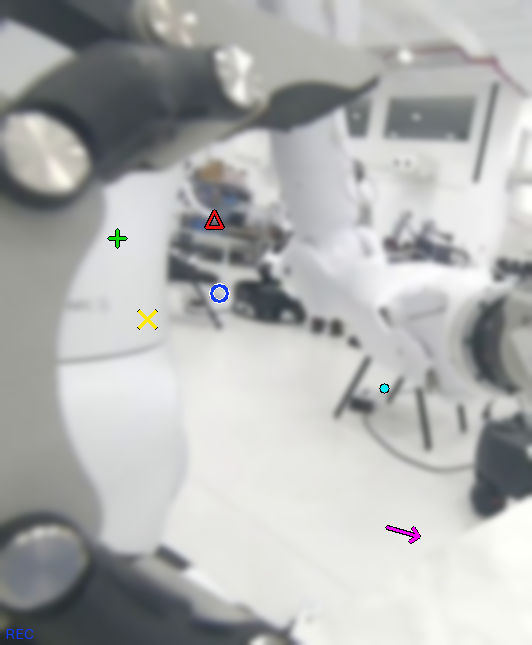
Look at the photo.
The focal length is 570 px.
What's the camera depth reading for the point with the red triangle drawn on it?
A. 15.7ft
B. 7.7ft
A
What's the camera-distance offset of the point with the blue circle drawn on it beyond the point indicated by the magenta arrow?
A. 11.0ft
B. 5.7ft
A
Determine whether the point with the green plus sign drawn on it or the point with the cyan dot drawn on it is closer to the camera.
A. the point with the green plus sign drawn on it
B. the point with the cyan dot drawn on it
A
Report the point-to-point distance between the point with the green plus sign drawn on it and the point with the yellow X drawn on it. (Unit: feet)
0.2ft.
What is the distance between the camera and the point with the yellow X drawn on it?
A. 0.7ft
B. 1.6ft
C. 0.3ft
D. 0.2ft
B
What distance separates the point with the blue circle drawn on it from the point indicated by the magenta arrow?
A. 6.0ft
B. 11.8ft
B
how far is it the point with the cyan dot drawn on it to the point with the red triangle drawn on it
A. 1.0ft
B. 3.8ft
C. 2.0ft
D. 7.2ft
D
